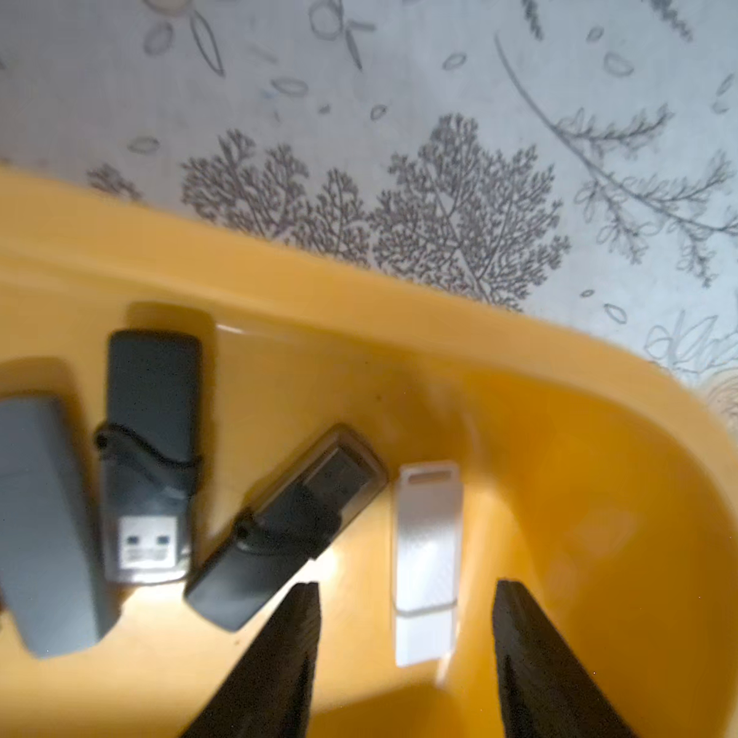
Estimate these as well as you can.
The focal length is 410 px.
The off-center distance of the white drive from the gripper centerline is 4mm to the right.
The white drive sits 110mm from the camera.
